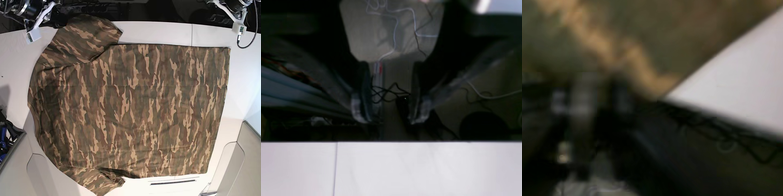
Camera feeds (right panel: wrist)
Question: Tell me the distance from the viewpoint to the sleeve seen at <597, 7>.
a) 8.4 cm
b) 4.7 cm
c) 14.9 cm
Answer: c

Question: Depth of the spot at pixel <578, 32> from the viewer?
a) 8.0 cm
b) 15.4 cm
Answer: b

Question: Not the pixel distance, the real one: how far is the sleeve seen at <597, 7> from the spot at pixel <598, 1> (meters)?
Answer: 0.003 m

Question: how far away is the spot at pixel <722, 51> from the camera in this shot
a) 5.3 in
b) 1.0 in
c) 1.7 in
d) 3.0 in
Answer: a

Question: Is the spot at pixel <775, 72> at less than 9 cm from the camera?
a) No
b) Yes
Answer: a

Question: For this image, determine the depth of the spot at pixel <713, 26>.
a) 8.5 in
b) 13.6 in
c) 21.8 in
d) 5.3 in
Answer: d

